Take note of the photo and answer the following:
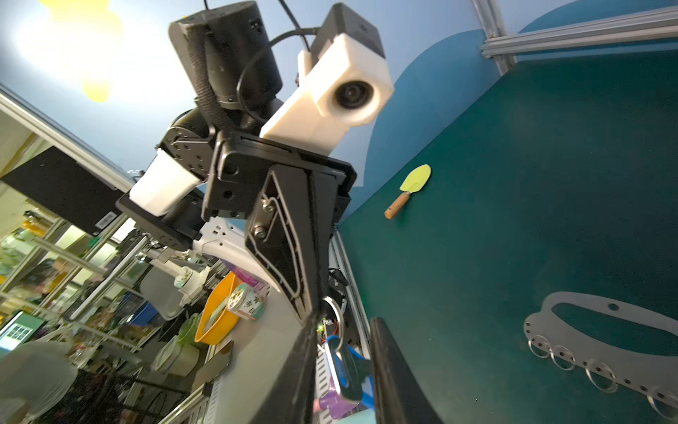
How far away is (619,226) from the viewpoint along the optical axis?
0.319 metres

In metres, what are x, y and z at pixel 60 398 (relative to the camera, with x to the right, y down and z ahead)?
(-2.111, 1.445, 1.799)

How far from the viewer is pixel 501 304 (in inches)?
13.86

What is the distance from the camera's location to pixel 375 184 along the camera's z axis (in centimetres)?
80.3

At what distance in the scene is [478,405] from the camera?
0.301 metres

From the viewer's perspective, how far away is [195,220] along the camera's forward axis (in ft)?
1.301

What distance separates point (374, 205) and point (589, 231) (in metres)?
0.466

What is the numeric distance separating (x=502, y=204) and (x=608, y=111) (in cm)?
23.8

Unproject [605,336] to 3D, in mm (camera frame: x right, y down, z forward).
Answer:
(297, 151, 268)

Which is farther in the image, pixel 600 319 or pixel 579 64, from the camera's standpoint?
pixel 579 64

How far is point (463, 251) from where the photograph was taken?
17.48 inches

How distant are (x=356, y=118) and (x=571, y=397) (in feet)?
1.208

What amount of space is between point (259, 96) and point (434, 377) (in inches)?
16.35

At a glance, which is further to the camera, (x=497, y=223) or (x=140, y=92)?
(x=140, y=92)

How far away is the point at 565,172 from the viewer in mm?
411

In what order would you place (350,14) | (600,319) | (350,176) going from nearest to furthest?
1. (350,14)
2. (350,176)
3. (600,319)

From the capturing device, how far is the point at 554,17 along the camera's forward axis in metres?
0.546
